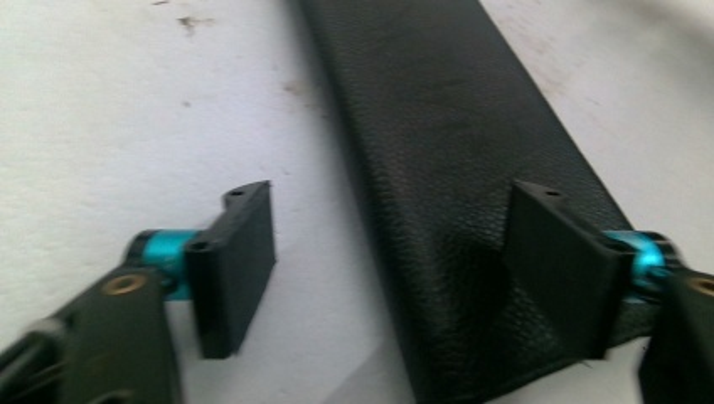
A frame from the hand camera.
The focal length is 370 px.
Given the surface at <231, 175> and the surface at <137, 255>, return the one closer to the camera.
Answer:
the surface at <137, 255>
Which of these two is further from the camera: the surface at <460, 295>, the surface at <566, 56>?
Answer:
the surface at <566, 56>
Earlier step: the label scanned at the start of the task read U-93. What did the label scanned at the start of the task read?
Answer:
The label scanned at the start read U-93.
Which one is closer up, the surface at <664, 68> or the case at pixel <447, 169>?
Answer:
the case at pixel <447, 169>
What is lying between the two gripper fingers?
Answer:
A black, leathery-looking object lies between the gripper fingers.
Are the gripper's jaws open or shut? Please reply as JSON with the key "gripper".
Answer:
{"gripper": "open"}
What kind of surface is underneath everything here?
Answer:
A white surface with small dark marks
